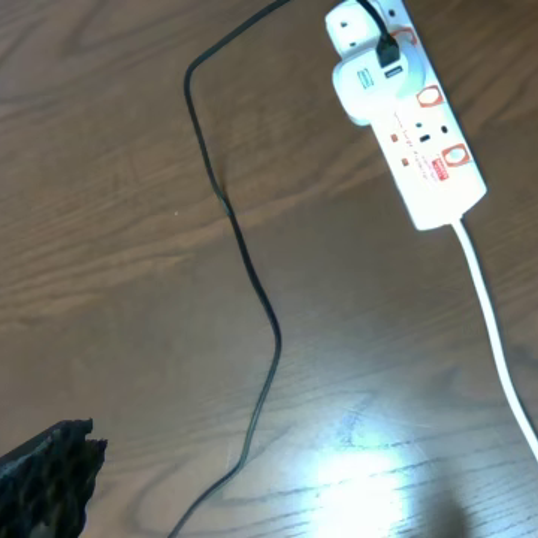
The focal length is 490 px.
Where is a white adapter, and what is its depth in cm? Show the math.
Position in the image: (393, 96)
Edge pixels: (370, 126), (443, 91)
Size in the image = √((443 − 370)² + (126 − 91)²) = 81 px
True size ≈ 6.6 cm
Depth = focal length × true size / size in the image = 490 × 6.6 / 81 = 39.9 cm
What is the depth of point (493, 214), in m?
0.413
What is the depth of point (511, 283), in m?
0.411
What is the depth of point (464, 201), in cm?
39.1
